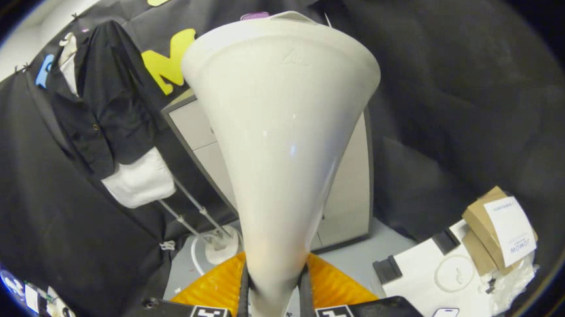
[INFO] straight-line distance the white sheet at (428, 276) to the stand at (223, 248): 125.0 cm.
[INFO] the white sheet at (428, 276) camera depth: 33.7 cm.
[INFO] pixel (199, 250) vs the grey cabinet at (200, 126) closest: The grey cabinet at (200, 126).
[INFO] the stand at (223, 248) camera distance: 125.6 cm.
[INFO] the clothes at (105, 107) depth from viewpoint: 46.9 cm.
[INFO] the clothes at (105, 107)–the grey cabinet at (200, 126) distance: 36.6 cm.
